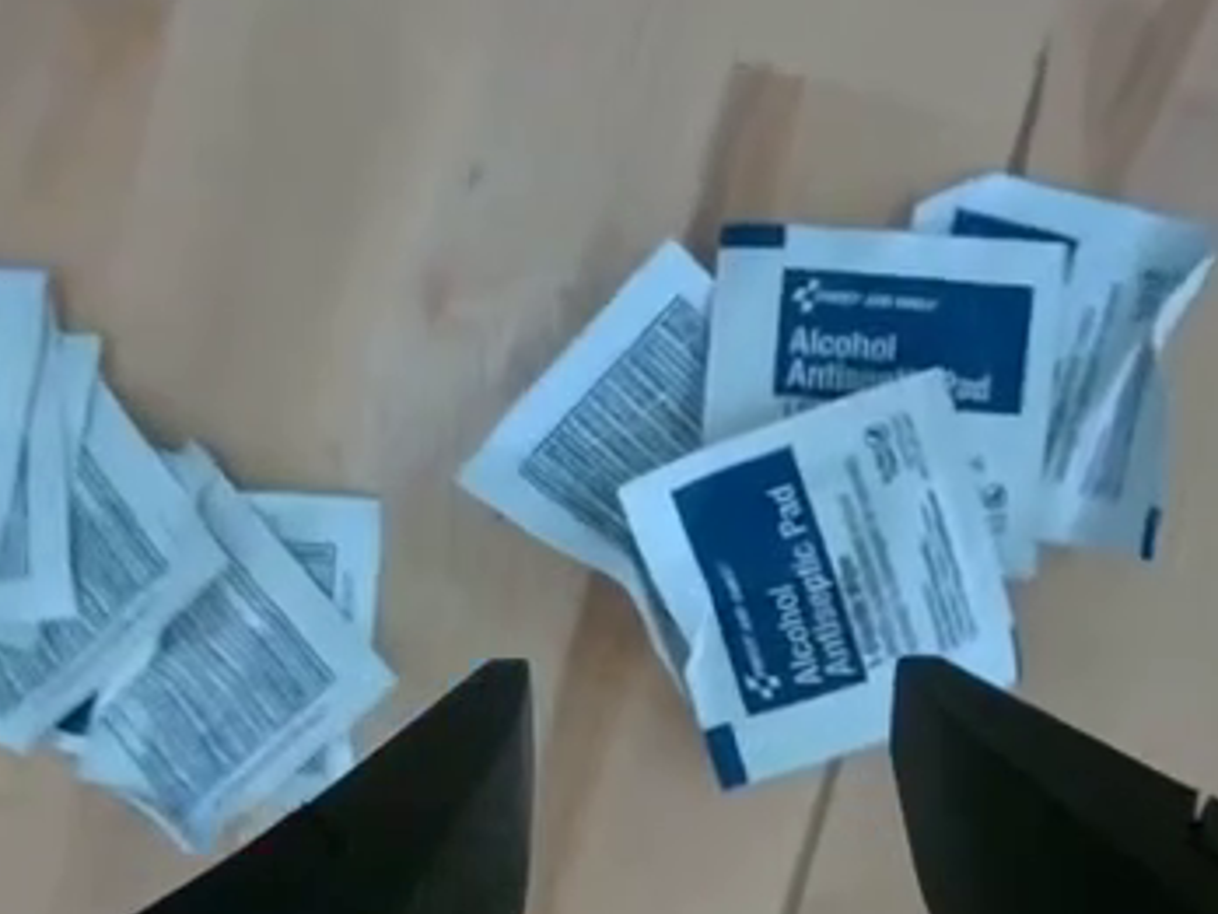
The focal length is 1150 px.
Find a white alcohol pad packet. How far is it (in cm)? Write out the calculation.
Pixel: (813, 530)
Edges: (682, 632), (983, 528)
Size in the image = √((983 − 682)² + (632 − 528)²) = 318 px
Physical size ≈ 4.7 cm
Distance from the camera = focal length × physical size ÷ size in the image = 1150 × 4.7 ÷ 318 = 17.0 cm
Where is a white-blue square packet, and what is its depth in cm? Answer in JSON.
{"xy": [1139, 253], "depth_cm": 16.8}
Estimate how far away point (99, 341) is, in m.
0.18
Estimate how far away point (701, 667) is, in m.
0.17
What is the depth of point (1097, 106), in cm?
16.9
